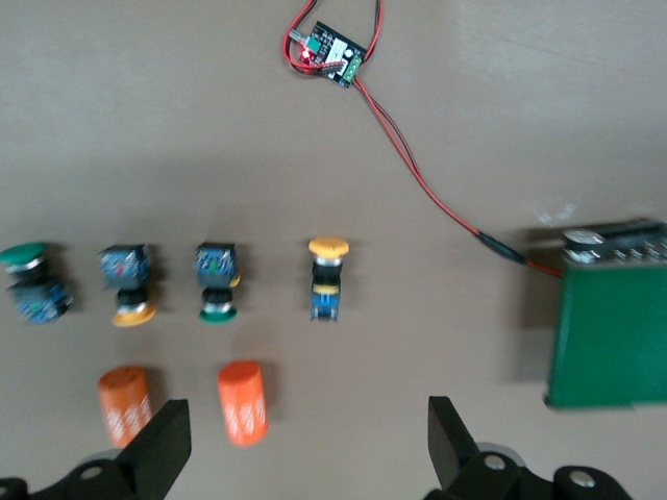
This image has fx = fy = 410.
How far is the small circuit board at (x=326, y=50) from me, looking through this camera? Reply in plain English. -> About 34.5 centimeters from the camera.
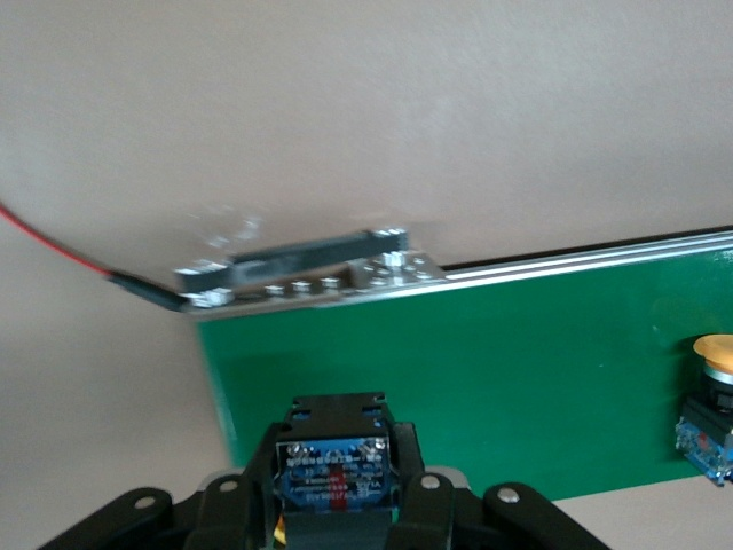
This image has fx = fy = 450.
How far is the spot at pixel (x=100, y=439) from me, looking through this camera? Reply in plain English. -> About 31.1 centimeters from the camera.
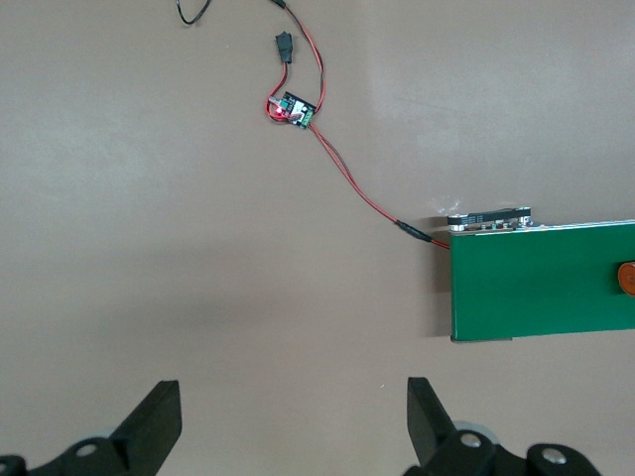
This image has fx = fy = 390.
How far is the small circuit board at (x=295, y=110) from me, looking through this camera? Reply in plain English. -> About 54.1 centimeters from the camera.
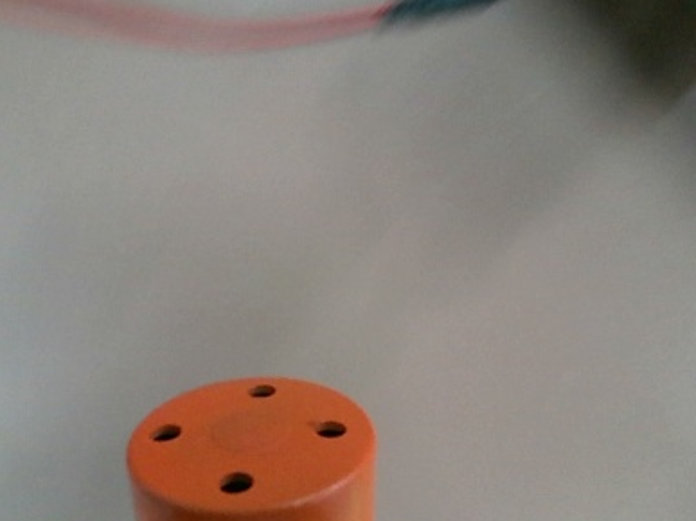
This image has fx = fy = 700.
How far is the spot at pixel (x=597, y=74) from me, looking through this camera? Reply in plain English. -> About 29.3 centimeters from the camera.
